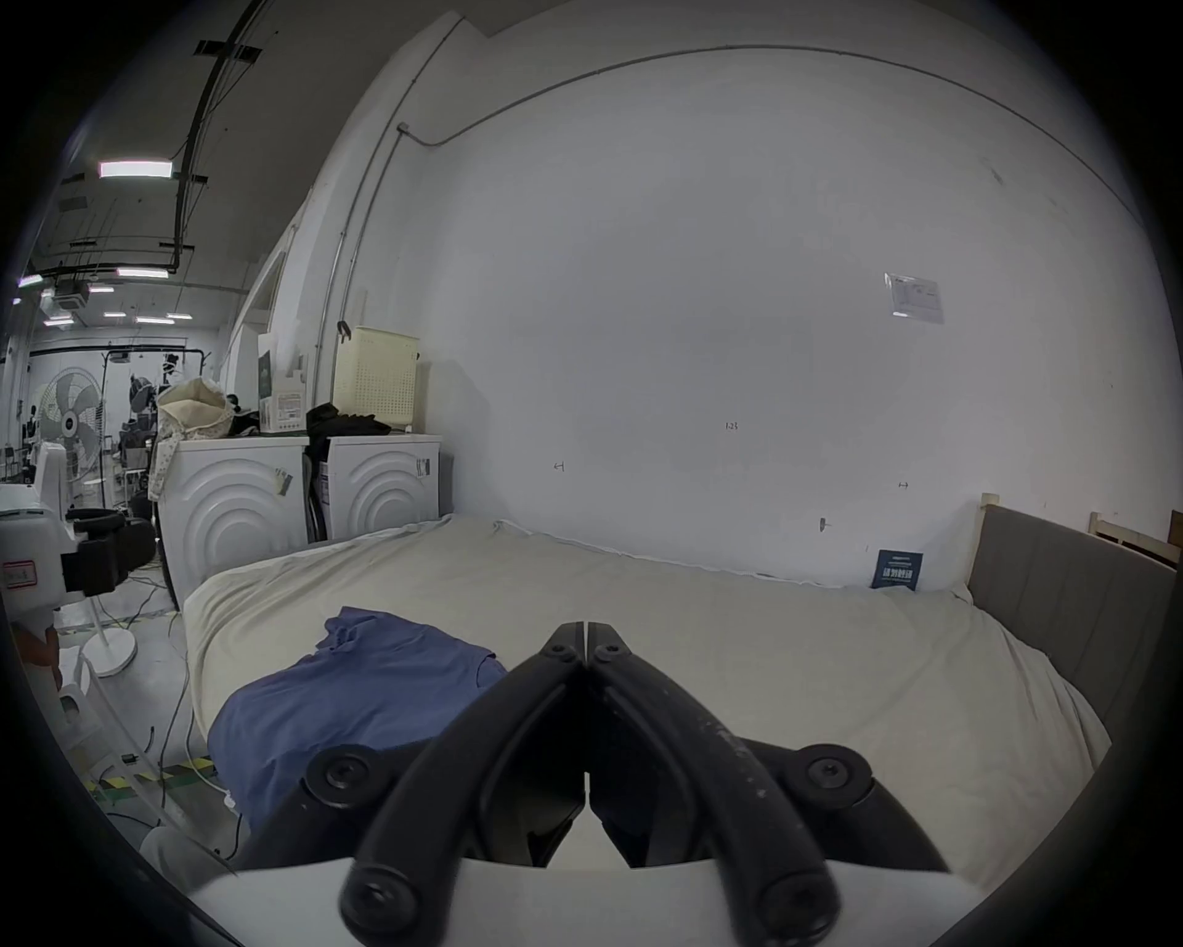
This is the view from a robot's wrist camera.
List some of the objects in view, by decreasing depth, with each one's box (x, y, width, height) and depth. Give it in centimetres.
cream plastic basket: [333, 327, 85, 101], 138.7 cm
white washing machine: [317, 434, 124, 106], 118.5 cm
black cloth: [306, 403, 85, 60], 108.8 cm

